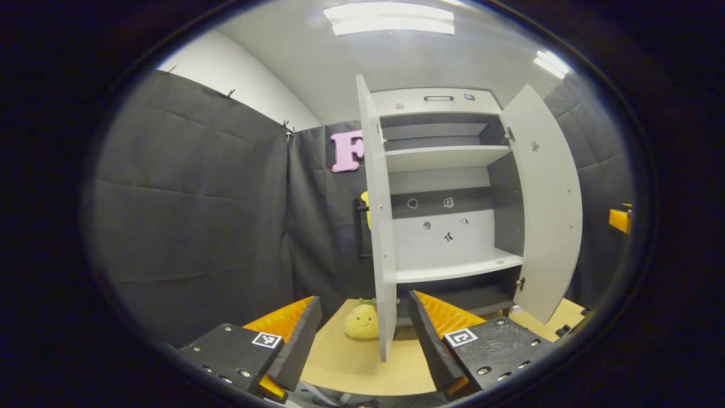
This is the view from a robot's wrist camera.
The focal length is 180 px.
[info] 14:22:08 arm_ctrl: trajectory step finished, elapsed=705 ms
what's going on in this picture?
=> a fisheye view from a gripper with orange and black jaws, facing a white cabinet with its doors open, with a yellow smiling toy nearby and dark curtains around.
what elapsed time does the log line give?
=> 705 ms
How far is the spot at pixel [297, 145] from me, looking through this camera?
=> ~106.8cm
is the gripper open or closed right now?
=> the gripper is open.
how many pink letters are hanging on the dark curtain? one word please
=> one
